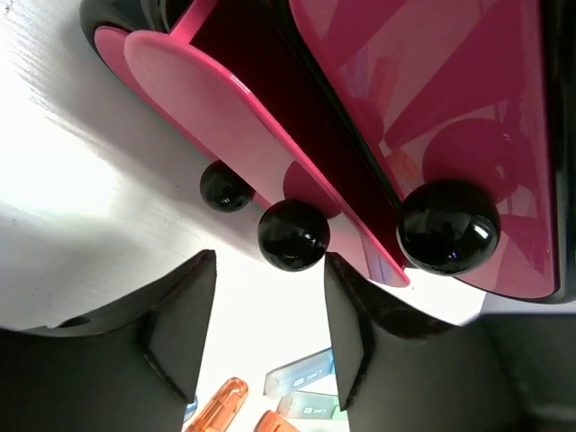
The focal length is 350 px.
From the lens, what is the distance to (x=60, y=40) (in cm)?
15.7

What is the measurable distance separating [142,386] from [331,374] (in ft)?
1.091

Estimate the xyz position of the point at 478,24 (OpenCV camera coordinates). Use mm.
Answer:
(37, -36, 65)

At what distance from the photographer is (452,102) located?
0.084 m

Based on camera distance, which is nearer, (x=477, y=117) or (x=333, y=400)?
(x=477, y=117)

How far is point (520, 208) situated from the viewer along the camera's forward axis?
0.107 meters

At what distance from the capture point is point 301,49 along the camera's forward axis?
92 mm

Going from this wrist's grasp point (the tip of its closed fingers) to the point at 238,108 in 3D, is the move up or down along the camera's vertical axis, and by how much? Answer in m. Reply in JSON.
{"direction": "up", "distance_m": 0.047}

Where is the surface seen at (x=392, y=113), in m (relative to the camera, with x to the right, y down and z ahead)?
(0.031, -0.029, 0.097)

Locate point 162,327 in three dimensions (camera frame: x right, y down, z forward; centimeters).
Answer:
(-2.8, 2.5, 8.3)

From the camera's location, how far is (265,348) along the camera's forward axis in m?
0.291

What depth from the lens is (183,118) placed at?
0.408 ft

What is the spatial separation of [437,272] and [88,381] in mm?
97

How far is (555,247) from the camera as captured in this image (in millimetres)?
118

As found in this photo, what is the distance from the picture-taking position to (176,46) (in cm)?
8.6

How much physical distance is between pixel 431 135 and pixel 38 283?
7.19 inches

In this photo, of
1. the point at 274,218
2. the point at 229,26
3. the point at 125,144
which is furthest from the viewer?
the point at 125,144

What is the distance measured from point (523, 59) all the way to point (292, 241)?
0.298 ft

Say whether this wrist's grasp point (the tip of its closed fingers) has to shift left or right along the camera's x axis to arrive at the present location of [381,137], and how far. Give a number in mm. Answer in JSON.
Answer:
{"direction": "right", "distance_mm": 36}

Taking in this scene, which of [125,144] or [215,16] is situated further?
[125,144]

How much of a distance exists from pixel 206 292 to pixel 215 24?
8.7 cm

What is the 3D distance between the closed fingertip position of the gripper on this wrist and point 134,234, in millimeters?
91

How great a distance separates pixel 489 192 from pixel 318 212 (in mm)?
60

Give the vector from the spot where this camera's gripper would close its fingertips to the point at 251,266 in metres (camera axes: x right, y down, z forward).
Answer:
(-0.017, 0.019, 0.116)

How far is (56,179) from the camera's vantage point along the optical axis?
16.6 cm

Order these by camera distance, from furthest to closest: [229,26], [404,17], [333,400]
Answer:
[333,400], [229,26], [404,17]

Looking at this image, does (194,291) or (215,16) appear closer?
(215,16)
